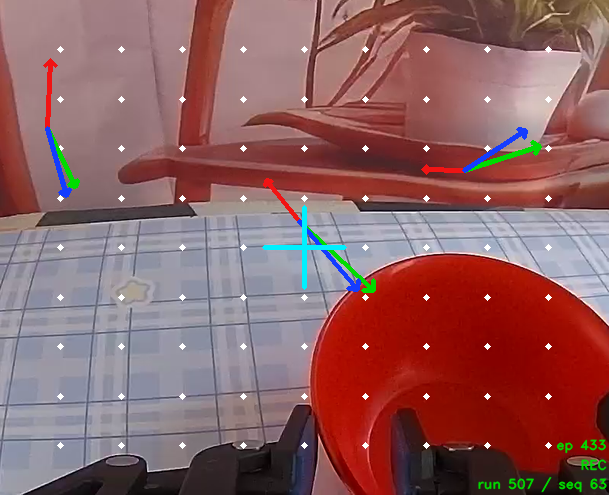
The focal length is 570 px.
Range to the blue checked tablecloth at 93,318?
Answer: 0.225 m
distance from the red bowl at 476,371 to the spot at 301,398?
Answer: 0.064 m
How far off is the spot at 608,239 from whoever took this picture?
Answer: 0.298 m
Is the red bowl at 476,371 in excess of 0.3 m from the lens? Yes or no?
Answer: no
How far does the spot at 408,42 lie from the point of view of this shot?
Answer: 0.327 m
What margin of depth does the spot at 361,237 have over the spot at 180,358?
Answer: 0.065 m
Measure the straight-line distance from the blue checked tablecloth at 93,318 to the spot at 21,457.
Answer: 0.068 m
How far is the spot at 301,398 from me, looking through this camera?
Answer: 0.205 m
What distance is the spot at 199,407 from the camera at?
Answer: 0.198 m
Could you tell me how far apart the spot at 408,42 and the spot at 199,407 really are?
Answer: 0.242 m
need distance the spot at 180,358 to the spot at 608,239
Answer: 0.241 m
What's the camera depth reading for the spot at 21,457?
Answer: 0.174 m
